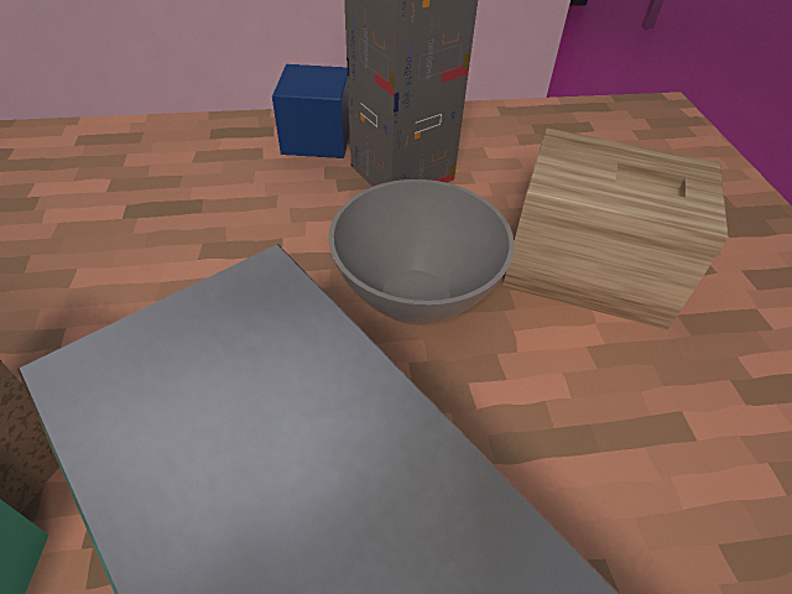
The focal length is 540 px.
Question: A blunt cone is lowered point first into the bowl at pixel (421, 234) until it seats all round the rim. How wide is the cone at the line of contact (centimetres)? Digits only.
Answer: 8.8

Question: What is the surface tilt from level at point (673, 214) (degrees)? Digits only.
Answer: 0

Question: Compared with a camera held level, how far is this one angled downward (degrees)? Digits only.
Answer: 48

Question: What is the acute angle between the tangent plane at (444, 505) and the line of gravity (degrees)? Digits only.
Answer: 90

